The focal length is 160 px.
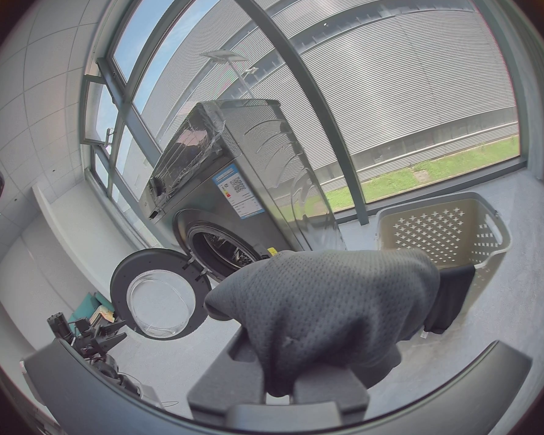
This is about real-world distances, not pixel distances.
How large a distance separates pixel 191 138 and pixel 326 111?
0.687m

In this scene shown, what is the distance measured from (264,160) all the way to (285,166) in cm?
9.0

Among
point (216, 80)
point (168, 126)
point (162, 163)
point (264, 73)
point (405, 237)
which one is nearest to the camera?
point (162, 163)

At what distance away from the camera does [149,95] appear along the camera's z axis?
1.034 metres

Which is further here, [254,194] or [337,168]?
[337,168]

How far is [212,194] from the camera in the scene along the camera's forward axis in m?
0.337

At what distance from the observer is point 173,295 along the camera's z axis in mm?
549

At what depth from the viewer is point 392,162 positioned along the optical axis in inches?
31.52

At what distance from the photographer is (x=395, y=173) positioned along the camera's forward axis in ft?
2.719

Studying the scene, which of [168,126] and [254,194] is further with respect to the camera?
[168,126]

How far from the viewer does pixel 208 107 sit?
0.779ft

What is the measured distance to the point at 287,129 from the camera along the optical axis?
0.503m

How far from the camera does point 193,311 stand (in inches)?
24.13

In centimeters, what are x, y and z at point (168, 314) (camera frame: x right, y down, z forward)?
(-44.6, 41.5, 53.9)

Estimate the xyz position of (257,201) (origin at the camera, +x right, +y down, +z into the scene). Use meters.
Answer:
(-0.028, -0.032, 0.303)

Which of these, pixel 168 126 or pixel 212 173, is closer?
pixel 212 173

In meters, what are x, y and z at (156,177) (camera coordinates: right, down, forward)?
(-0.334, -0.115, 0.390)

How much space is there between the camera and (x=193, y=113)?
0.772ft

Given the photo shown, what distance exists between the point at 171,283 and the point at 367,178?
1.217m

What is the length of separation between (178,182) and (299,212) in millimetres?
312

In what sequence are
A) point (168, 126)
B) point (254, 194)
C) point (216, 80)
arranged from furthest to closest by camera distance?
point (168, 126) > point (216, 80) > point (254, 194)

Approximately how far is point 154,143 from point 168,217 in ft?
4.744

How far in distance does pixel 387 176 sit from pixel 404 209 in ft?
1.898
